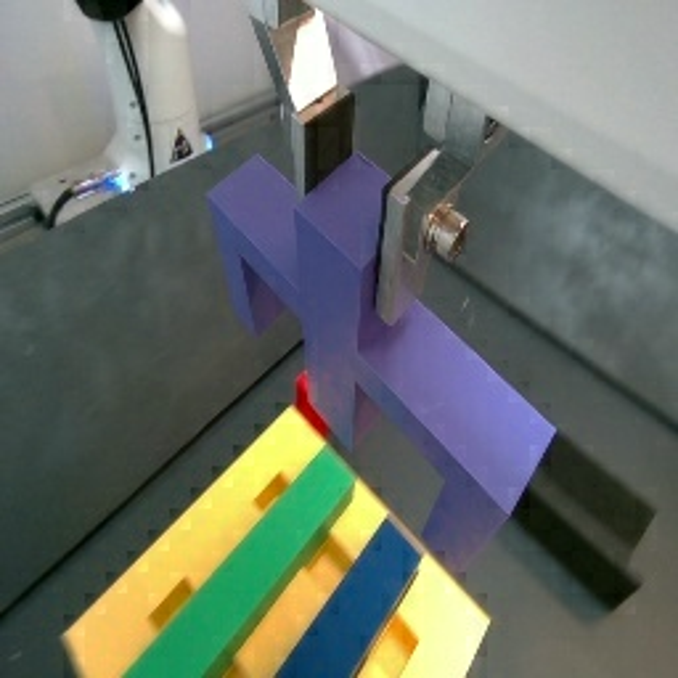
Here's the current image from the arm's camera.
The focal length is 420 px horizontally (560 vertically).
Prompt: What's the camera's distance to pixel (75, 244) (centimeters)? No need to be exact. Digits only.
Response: 40

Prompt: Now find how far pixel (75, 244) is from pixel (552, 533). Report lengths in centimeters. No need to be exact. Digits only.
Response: 51

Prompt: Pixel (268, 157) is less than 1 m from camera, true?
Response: yes

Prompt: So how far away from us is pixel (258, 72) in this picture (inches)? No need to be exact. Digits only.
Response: 38

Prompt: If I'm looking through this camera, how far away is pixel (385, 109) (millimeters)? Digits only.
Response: 646

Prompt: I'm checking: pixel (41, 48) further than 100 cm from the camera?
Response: no

